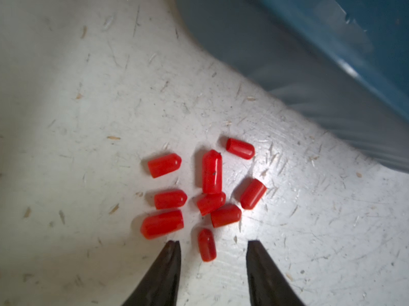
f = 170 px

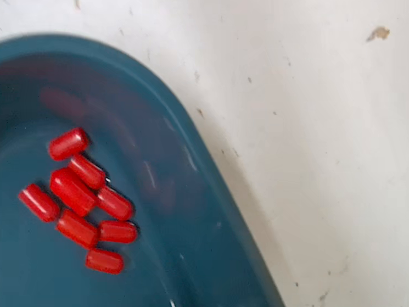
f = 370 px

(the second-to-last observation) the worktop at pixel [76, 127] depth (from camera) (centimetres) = 9.2
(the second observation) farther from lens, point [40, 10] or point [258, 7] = point [258, 7]
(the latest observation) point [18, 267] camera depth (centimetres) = 14.8
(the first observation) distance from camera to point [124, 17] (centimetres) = 9.0
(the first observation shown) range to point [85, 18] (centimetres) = 8.7
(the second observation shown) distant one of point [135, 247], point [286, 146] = point [286, 146]
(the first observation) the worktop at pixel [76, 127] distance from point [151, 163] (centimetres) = 4.2
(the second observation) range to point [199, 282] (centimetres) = 17.1
